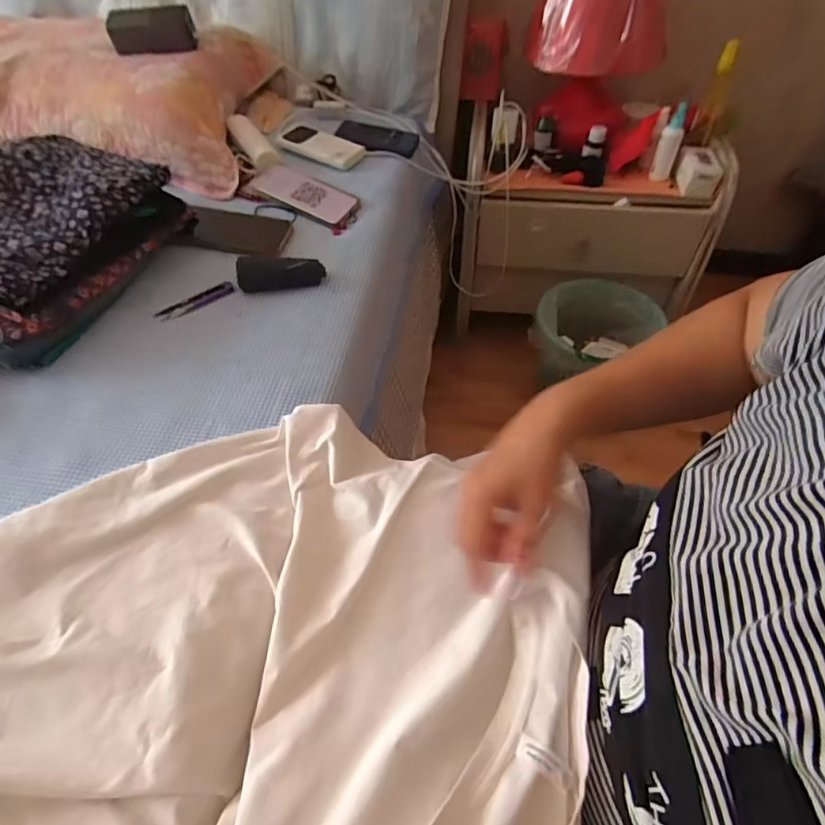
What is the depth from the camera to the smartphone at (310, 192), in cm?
80.3
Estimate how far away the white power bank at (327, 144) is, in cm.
88.8
